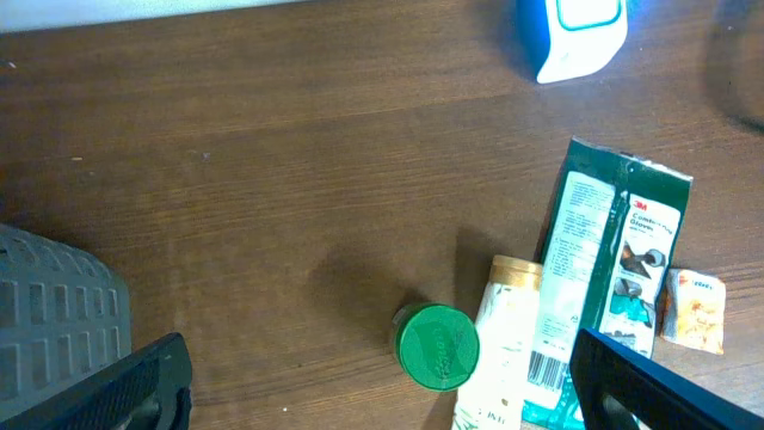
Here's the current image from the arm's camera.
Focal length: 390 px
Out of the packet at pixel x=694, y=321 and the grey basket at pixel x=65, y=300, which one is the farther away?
the packet
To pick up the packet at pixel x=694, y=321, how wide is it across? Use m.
0.057 m
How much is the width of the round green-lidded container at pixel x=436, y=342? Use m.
0.069 m
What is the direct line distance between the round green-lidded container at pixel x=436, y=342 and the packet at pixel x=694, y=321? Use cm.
28.3 cm
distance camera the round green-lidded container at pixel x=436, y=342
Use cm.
30.8 cm
